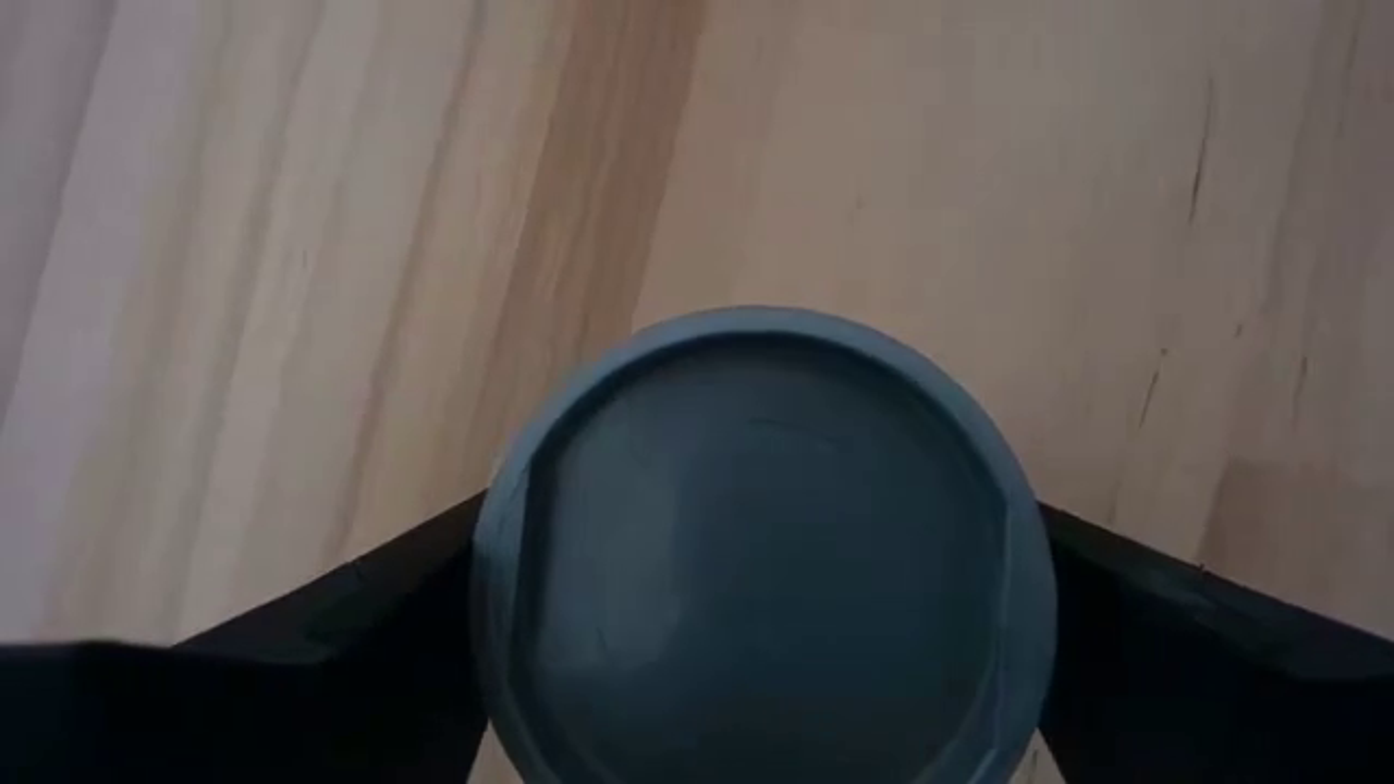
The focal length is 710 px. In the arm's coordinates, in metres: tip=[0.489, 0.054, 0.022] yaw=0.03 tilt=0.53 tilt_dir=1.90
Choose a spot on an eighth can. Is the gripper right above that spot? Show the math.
Eighth can: pixel (763, 556)
Spot straight below the gripper: (766, 521)
Offset right in the image ≈ 0.002 m
Offset up in the image ≈ -0.003 m
Image right, in the arm's axes = (cos(yaw), sin(yaw)) = (cos(0.03), sin(0.03)) = (1.000, 0.030)
Image up, in the arm's axes = (-sin(yaw), cos(yaw)) = (-0.030, 1.000)
Move = offset right × image right + offset up × image up = 0.002 × (1.000, 0.030) + (-0.003) × (-0.030, 1.000) = (0.002, -0.003) m
Target = tip + move = (0.489, 0.054) + (0.002, -0.003) = (0.491, 0.051) m
Distance to move = √(0.002² + (-0.003)²) = 0.004 m
Lined up (within 0.02 m)? 0.004 < 0.02, so yes
